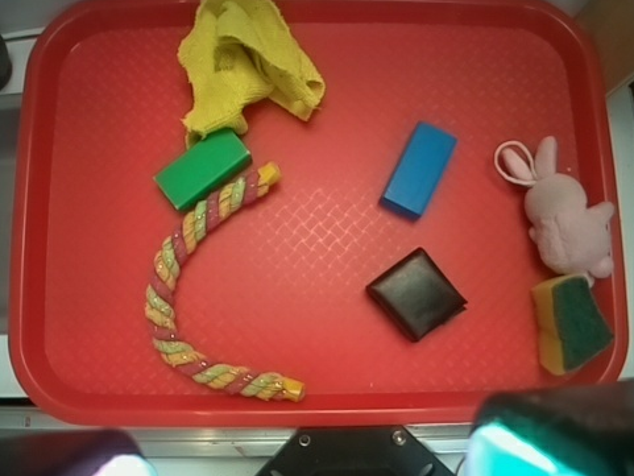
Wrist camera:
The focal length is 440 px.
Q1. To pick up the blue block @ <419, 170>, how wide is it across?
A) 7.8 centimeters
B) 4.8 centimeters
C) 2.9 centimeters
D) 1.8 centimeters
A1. C) 2.9 centimeters

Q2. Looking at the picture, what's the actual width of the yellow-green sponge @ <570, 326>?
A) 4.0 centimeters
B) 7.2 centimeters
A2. A) 4.0 centimeters

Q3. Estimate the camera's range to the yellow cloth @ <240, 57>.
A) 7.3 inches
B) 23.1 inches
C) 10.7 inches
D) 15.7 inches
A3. C) 10.7 inches

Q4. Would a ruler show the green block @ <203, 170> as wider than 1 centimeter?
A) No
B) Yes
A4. B) Yes

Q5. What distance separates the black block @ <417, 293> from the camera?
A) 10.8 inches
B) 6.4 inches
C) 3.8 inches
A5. A) 10.8 inches

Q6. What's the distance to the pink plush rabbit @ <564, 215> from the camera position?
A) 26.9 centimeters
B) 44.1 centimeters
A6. A) 26.9 centimeters

